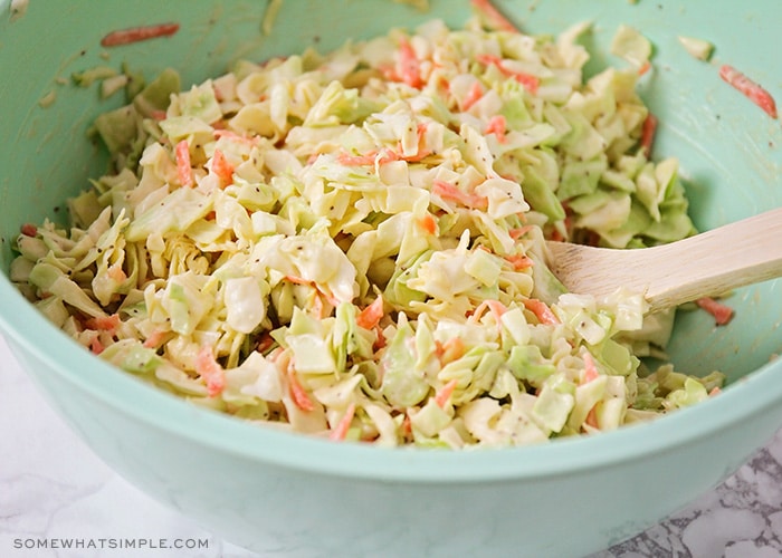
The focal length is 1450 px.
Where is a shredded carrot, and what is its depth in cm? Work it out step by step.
Pixel: (139, 34)
Edges: (101, 41), (178, 27)
Span in the image = sqrt((178 - 101)**2 + (41 - 27)**2) = 78 px
Real span ~ 2.7 cm
Depth = focal length * real span / span in the image = 1450 * 2.7 / 78 = 50.2 cm
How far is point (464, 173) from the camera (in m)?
0.46
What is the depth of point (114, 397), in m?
0.35
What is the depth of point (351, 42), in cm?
53.9
